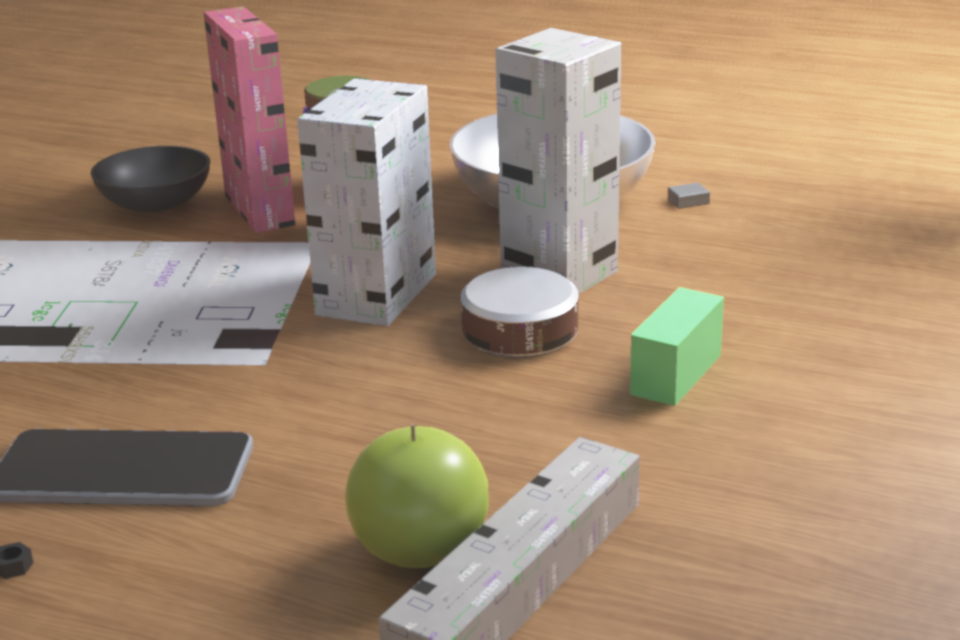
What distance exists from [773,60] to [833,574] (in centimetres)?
93.8

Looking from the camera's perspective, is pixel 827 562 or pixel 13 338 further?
pixel 13 338

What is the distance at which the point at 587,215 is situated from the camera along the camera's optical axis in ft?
3.59

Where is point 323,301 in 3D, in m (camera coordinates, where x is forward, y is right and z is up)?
(1.088, -0.117, 0.014)

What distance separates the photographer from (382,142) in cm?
102.1

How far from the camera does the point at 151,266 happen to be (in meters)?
1.18

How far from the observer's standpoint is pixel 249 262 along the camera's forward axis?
1.19 m

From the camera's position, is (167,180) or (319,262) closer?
(319,262)

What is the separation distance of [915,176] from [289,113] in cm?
63.2

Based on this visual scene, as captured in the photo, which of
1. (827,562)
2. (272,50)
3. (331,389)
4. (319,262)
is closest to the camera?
(827,562)

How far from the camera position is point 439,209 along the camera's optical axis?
50.07 inches

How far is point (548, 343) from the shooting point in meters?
1.02

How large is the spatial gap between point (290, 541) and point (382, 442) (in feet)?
0.30

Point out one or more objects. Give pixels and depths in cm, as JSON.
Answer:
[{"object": "phone", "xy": [124, 467], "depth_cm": 90.2}, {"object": "box", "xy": [250, 117], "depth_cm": 119.2}]

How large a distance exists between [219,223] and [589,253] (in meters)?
0.35

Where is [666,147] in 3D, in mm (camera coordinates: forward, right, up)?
(1390, 179, 165)

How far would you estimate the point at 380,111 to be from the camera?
3.385 ft

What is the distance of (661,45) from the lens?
1684 mm
